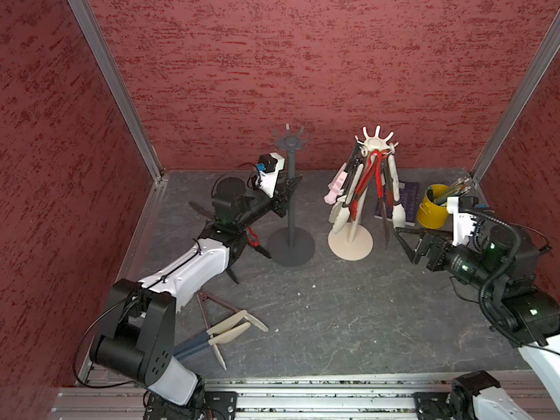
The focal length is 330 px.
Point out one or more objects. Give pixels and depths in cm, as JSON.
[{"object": "small red silicone tongs", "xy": [376, 155], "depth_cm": 70.3}, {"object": "pink handled tweezers tongs", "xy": [336, 185], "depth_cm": 79.6}, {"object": "red looped long steel tongs", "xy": [378, 155], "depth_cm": 70.9}, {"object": "purple book", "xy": [410, 191], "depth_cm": 116.7}]
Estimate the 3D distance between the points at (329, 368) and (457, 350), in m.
0.330
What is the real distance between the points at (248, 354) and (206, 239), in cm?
36.9
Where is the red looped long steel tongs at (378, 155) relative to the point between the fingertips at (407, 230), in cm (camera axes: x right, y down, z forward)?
-5.7, -15.8, 1.8
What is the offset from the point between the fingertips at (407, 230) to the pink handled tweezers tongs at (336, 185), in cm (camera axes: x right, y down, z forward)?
-13.8, -9.9, 10.5
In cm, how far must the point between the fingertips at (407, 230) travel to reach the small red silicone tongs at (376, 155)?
17.0
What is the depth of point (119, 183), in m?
1.022
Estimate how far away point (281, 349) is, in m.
0.846
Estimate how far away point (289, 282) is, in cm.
96.3
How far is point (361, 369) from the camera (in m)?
0.813
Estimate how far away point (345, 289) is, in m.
0.948
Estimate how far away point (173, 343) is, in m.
0.490
